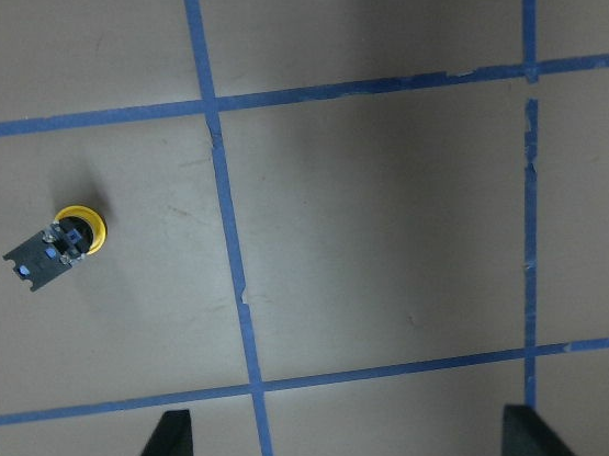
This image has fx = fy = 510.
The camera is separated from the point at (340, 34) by 368 mm.
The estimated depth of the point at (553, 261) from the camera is 426 mm.
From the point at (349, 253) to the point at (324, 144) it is 92 mm.
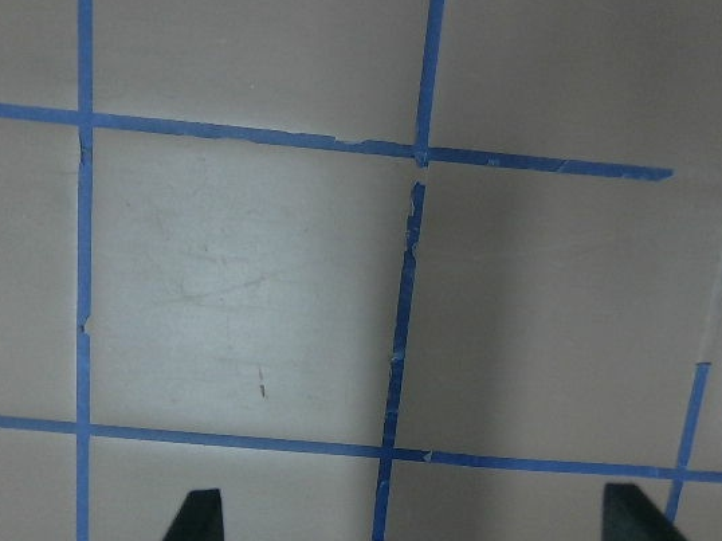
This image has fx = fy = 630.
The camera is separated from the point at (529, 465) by 511 mm.
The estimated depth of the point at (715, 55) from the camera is 440 mm.
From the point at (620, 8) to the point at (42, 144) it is 417 mm.
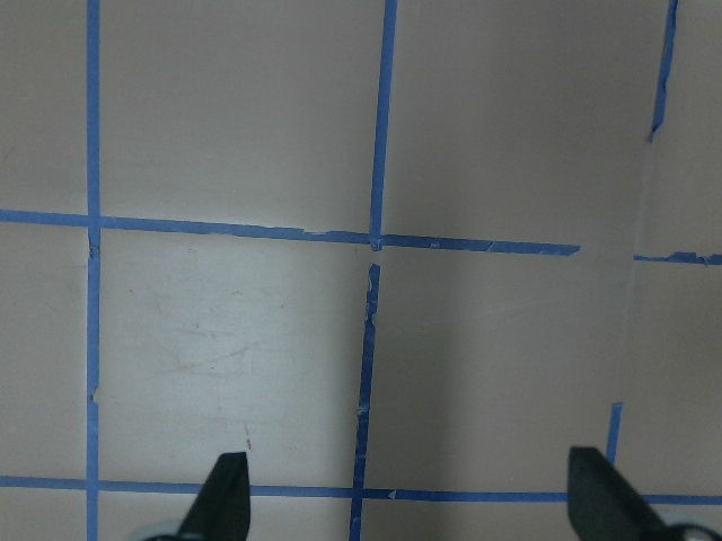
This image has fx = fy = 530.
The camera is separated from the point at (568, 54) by 451 mm.
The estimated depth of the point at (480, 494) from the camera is 508 mm.
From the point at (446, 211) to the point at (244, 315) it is 201 mm.
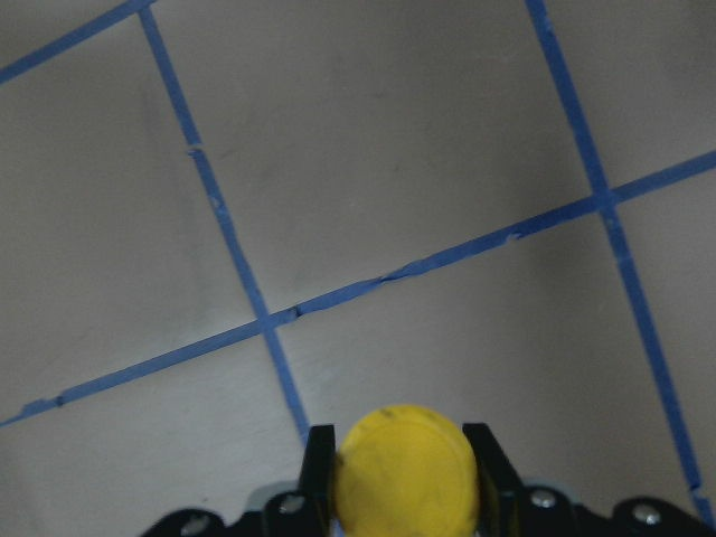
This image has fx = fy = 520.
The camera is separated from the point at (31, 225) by 384 mm.
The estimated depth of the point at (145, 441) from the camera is 395 mm.
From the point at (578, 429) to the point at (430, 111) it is 233 mm.
